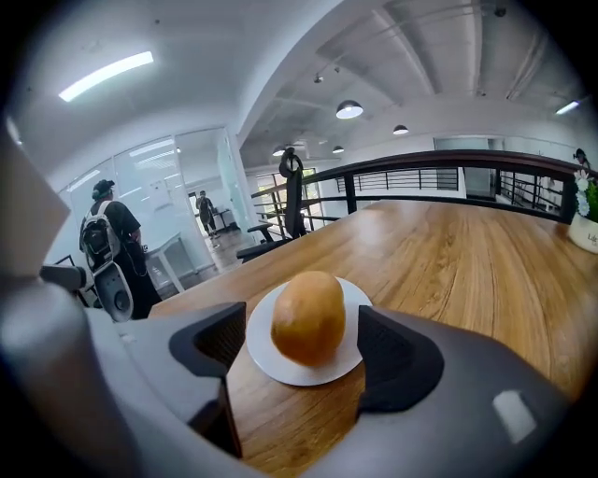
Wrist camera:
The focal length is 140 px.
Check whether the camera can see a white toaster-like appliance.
no

how far between the spot at (233,189) and the plate seen at (272,360)
314.7 cm

